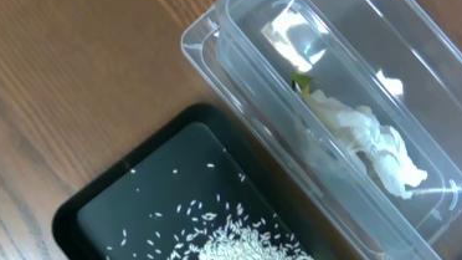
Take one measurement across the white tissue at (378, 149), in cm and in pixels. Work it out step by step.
Actual span ≈ 13.6 cm
Edge pixels: (308, 93), (419, 183)
Span in the image = √((419 − 308)² + (183 − 93)²) = 143 px
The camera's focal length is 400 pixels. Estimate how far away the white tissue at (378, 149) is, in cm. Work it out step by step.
Distance from the camera = focal length × actual span ÷ span in the image = 400 × 13.6 ÷ 143 = 38.0 cm
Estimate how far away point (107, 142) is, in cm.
39.6
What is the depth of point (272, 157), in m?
0.41
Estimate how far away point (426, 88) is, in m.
0.37
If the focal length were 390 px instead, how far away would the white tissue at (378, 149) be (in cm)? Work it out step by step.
Distance from the camera = focal length × actual span ÷ span in the image = 390 × 13.6 ÷ 143 = 37.1 cm
